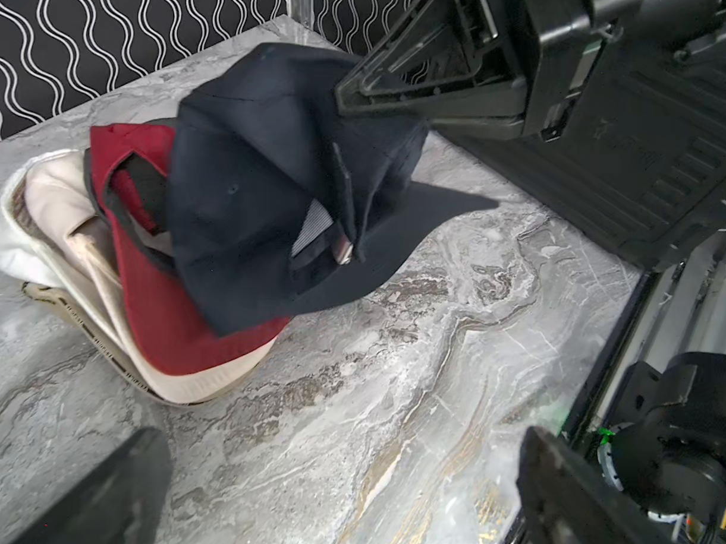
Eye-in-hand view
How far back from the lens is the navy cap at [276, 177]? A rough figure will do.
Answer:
22 cm from the camera.
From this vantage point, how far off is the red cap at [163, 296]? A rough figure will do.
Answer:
I'd say 29 cm.
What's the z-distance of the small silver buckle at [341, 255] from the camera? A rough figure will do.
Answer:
It's 22 cm away.
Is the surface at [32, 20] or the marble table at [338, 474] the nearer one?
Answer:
The marble table at [338, 474], I think.
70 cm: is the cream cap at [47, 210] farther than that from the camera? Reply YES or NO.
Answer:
NO
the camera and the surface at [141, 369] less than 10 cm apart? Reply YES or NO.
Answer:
NO
